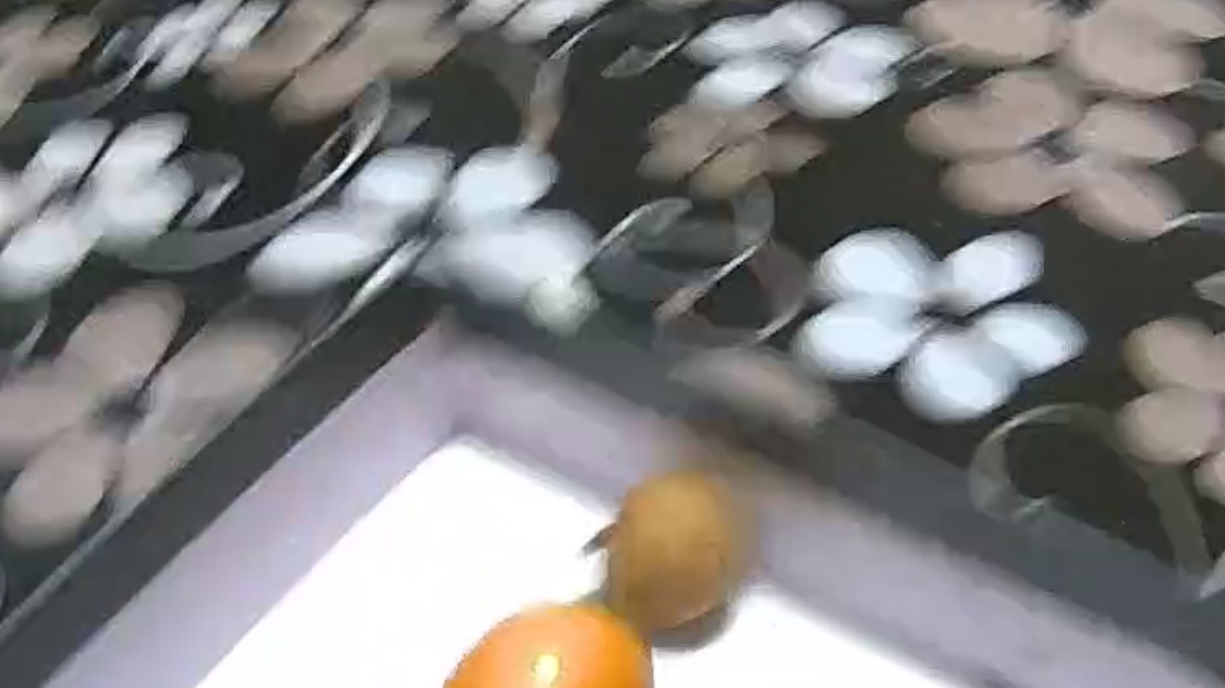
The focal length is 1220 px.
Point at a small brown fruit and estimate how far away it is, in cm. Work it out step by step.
Position in the image: (680, 549)
Endpoints: (620, 511), (734, 592)
Apparent size = √((734 − 620)² + (592 − 511)²) = 140 px
True size ≈ 2.3 cm
Depth = focal length × true size ÷ apparent size = 1220 × 2.3 ÷ 140 = 20.0 cm
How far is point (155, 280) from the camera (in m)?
0.286
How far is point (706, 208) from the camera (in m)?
0.280
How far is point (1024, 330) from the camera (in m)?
0.243
